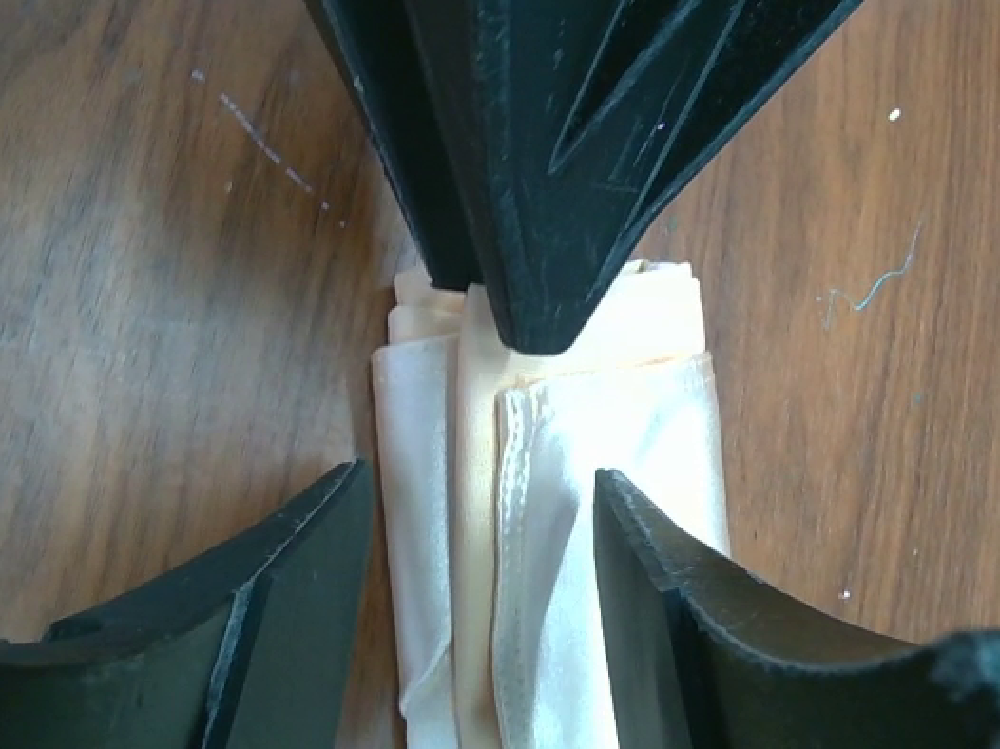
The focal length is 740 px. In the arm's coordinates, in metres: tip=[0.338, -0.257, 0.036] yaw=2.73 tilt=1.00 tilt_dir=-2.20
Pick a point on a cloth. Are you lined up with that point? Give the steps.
Cloth: pixel (495, 432)
Spot straight below the gripper: (480, 485)
Offset right in the image ≈ 0.002 m
Offset up in the image ≈ 0.011 m
Image right, in the arm's axes = (cos(yaw), sin(yaw)) = (cos(2.73), sin(2.73)) = (-0.916, 0.400)
Image up, in the arm's axes = (-sin(yaw), cos(yaw)) = (-0.400, -0.916)
Move = offset right × image right + offset up × image up = 0.002 × (-0.916, 0.400) + 0.011 × (-0.400, -0.916) = (-0.006, -0.009) m
New position = tip + move = (0.338, -0.257) + (-0.006, -0.009) = (0.332, -0.266) m
Length of the move = √((-0.006)² + (-0.009)²) = 0.011 m
Lined up (within 0.02 m)? 0.011 < 0.02, so yes
